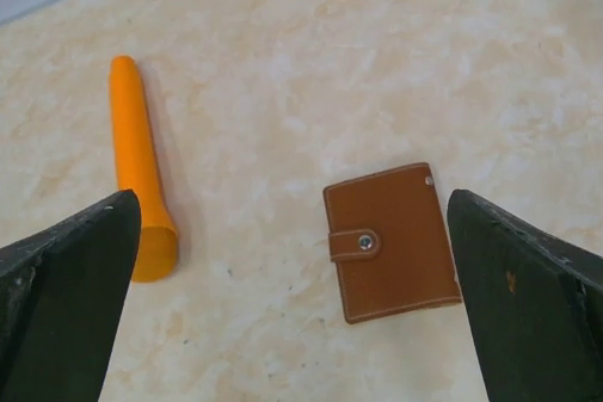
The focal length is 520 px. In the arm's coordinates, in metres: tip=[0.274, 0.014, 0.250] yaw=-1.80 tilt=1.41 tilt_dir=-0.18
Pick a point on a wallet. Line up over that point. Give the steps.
Wallet: at (389, 247)
Going straight down, the gripper lands at: (406, 333)
Gap right in the picture: about -0.004 m
Gap up in the picture: about 0.056 m
Picture right, in the arm's axes = (cos(yaw), sin(yaw)) = (cos(-1.80), sin(-1.80)) = (-0.227, -0.974)
Picture up, in the arm's axes = (-sin(yaw), cos(yaw)) = (0.974, -0.227)
Move = gap right * picture right + gap up * picture up = -0.004 * (-0.227, -0.974) + 0.056 * (0.974, -0.227) = (0.055, -0.009) m
Goal = tip + move = (0.274, 0.014) + (0.055, -0.009) = (0.329, 0.005) m
Length of the move = sqrt(0.055^2 + (-0.009)^2) = 0.056 m
Lined up before the move (within 0.02 m)? 0.056 >= 0.02, so no
